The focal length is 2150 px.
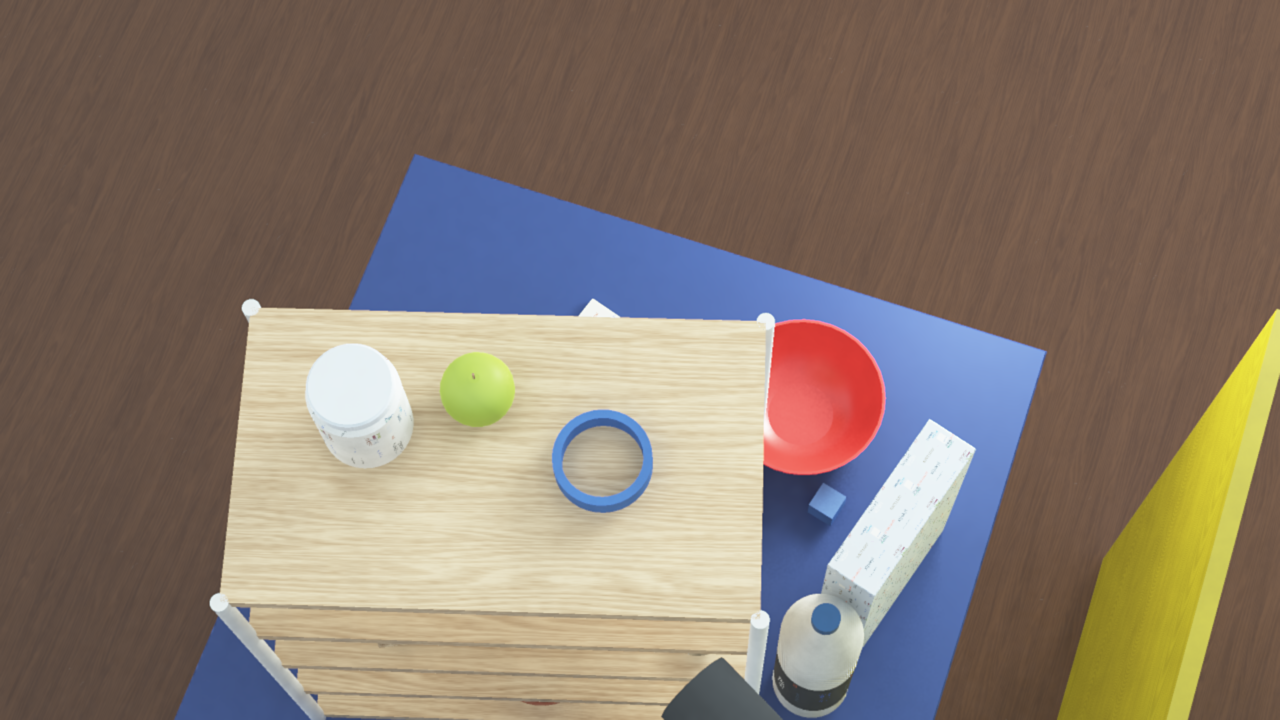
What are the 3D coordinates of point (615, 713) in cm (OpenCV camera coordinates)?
(-2.8, 40.4, 245.3)

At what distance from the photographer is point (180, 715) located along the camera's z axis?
2.48 metres

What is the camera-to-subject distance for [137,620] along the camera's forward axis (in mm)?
3304

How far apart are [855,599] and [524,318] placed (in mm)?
486

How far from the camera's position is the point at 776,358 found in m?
2.59

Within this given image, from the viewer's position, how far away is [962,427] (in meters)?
2.58

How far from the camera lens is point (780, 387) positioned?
8.519 ft

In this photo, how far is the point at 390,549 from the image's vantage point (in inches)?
77.54

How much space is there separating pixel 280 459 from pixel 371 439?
12.8 centimetres

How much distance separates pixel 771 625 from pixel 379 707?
0.46 meters

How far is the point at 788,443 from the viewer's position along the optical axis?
2.57m

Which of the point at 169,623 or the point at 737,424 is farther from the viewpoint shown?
the point at 169,623

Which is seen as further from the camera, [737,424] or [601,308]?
[601,308]

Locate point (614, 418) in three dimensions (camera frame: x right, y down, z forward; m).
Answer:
(-0.024, 0.054, 1.983)

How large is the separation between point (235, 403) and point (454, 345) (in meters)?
1.47

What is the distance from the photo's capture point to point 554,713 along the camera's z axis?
2455mm
